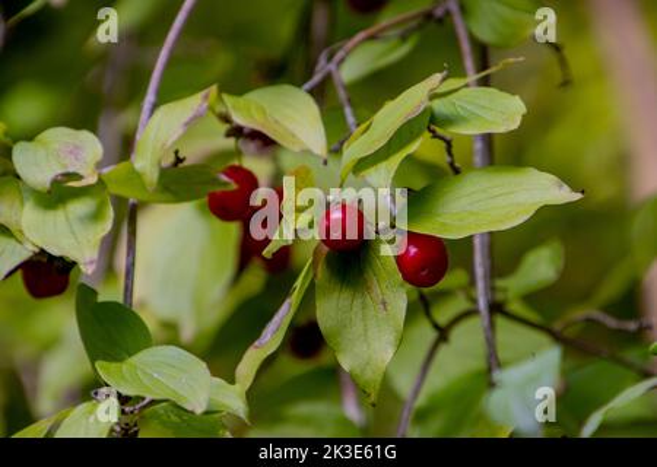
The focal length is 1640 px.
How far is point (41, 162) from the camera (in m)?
0.507
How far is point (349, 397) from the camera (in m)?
0.680
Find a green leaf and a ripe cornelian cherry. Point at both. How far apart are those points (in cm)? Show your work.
Green leaf: pixel (483, 200), depth: about 49.3 cm
Ripe cornelian cherry: pixel (422, 260), depth: about 49.8 cm
Offset across the image: about 2.6 cm
Depth offset = 49.8 - 49.3 = 0.5 cm
Total distance = sqrt(offset across the image^2 + depth offset^2) = sqrt(2.6^2 + 0.5^2) = 2.6 cm
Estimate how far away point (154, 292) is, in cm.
70.5
